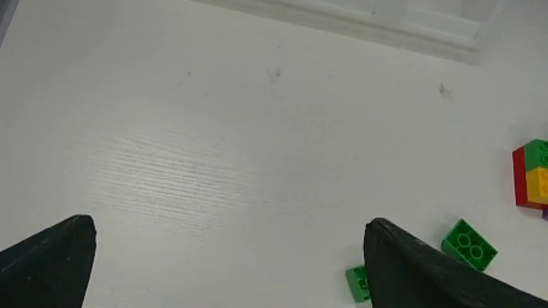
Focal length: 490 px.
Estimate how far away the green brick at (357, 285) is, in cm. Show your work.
Physical span ≈ 3.2 cm
Opposite edges: (354, 267), (360, 301)
Apparent span = sqrt((360 - 354)^2 + (301 - 267)^2) = 35 px
Depth = focal length * physical span / apparent span = 490 * 3.2 / 35 = 44.8 cm
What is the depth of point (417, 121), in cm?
52.6
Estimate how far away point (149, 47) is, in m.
0.513
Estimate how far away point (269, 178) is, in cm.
48.3
